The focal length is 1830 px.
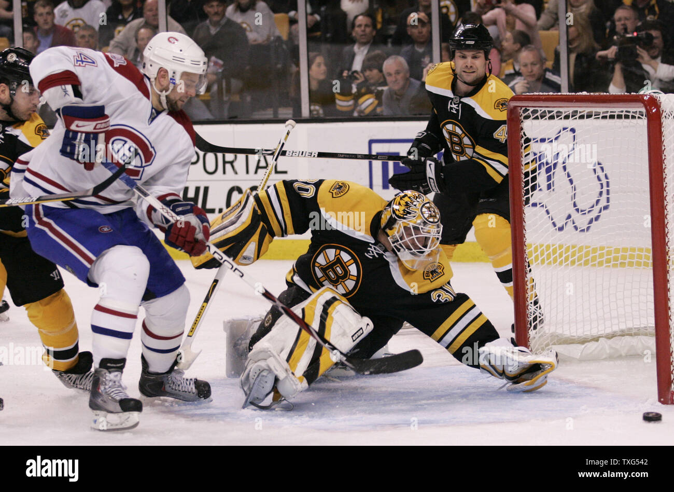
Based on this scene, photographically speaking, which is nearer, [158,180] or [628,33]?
[158,180]

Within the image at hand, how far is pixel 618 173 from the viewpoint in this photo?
354 inches

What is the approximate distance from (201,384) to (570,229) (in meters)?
2.93

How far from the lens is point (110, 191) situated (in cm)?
499

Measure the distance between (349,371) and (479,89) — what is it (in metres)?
1.26

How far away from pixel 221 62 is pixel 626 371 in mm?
6171

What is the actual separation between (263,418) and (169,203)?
25.9 inches

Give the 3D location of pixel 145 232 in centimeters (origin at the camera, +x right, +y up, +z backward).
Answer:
(-55, 4, -523)

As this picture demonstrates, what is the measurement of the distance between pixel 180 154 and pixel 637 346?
2103 millimetres

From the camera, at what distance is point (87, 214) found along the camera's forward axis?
195 inches

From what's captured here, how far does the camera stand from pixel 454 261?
35.3ft

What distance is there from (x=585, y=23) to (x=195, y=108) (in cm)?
265

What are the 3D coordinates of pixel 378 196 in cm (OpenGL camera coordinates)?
(13, 15, -575)

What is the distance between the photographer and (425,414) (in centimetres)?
518

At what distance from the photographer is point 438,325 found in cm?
550

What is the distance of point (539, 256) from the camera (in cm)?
701

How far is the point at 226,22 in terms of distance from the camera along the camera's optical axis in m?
11.7

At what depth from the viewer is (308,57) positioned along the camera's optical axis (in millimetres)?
11359

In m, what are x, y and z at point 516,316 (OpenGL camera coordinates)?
(0.61, -0.24, -6.19)

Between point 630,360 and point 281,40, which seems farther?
point 281,40
